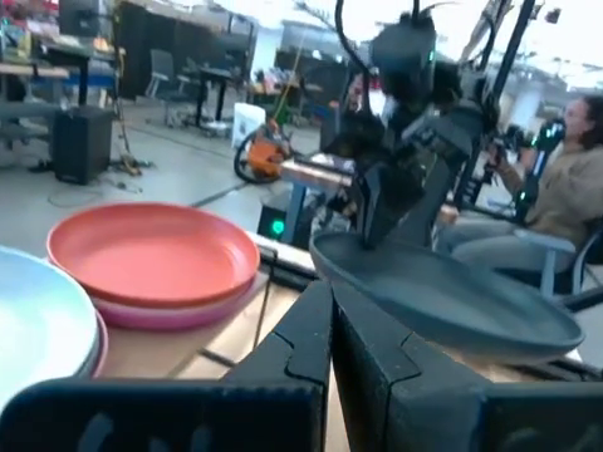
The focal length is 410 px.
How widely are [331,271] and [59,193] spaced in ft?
10.951

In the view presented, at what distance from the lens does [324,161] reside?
6.605 feet

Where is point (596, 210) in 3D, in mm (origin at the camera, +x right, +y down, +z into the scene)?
(1282, -68, 1771)

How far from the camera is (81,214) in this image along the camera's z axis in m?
0.412

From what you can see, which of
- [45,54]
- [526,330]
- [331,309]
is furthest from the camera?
[45,54]

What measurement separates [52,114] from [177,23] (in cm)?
258.9

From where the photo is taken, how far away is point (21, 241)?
7.621 ft

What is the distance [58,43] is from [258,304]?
3836 mm

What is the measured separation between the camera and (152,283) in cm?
38.8

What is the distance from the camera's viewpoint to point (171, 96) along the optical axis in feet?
18.245

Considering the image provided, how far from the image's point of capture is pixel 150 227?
1.528ft

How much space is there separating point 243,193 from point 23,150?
2.014 meters

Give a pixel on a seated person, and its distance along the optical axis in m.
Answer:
(577, 177), 1.753 m

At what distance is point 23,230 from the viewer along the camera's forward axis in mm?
2446

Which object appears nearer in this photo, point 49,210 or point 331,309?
point 331,309

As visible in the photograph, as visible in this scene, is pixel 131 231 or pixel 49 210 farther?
pixel 49 210

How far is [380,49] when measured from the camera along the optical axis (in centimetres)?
41.2

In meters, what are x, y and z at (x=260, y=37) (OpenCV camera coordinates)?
(-0.515, -2.374, 5.106)
